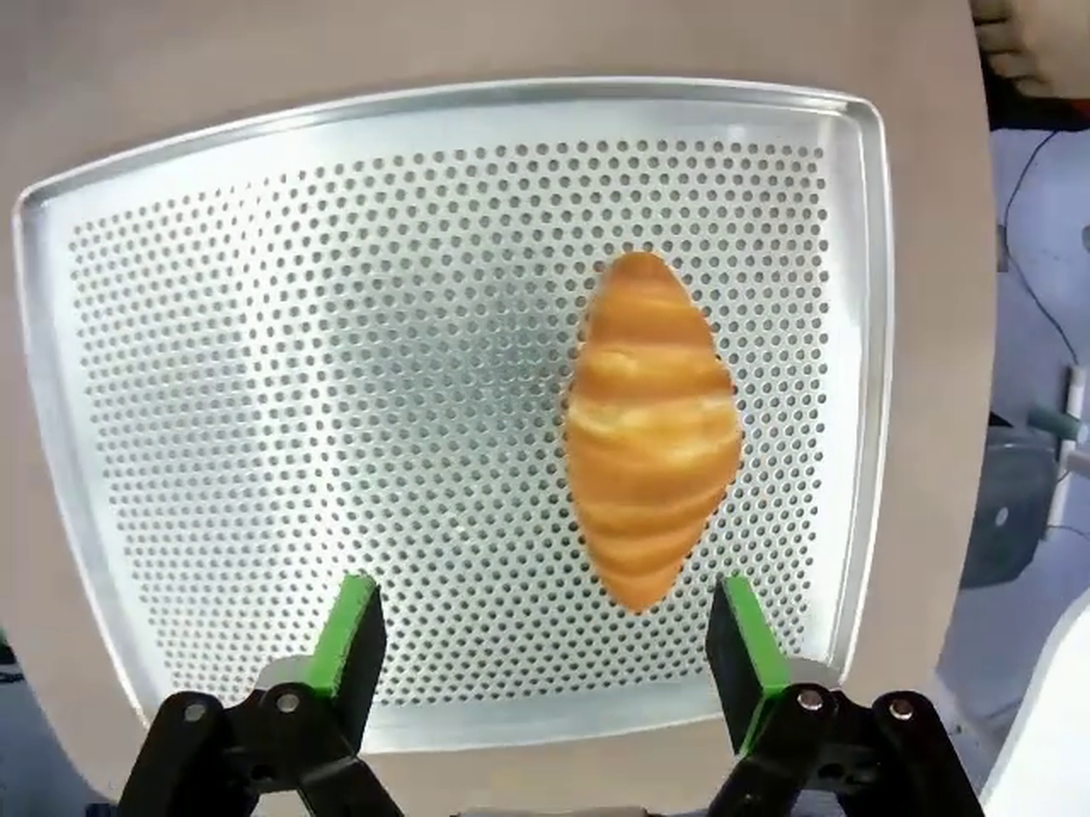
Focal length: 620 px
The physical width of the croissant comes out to 6.8 centimetres.
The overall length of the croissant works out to 14.2 centimetres.
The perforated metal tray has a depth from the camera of 24.0 centimetres.
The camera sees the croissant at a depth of 21.4 centimetres.
